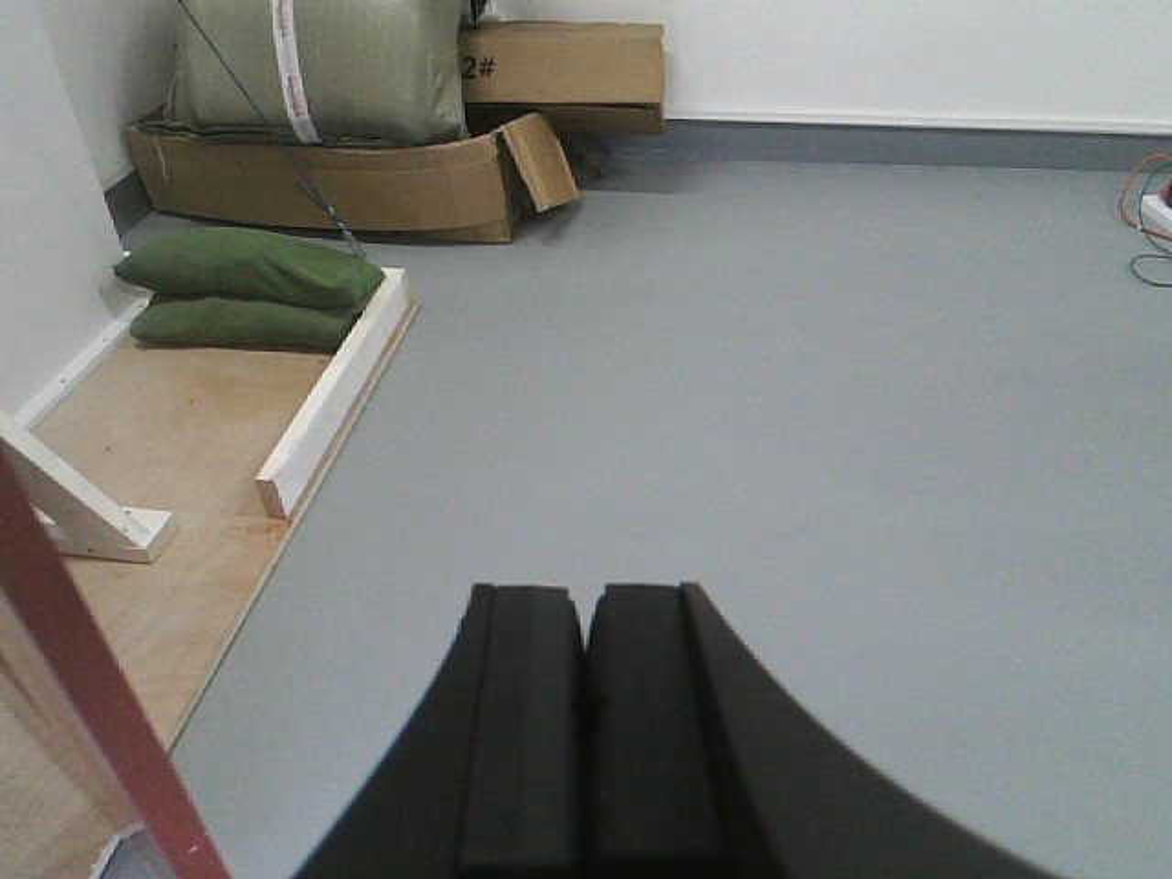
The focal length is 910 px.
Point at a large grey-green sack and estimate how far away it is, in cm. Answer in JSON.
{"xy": [379, 59], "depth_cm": 193.7}
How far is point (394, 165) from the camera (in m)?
2.038
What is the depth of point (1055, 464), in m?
1.507
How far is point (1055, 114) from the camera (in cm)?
238.1
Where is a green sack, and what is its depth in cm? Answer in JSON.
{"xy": [209, 260], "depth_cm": 173.5}
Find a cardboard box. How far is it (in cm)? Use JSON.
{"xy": [466, 191], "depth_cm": 208.3}
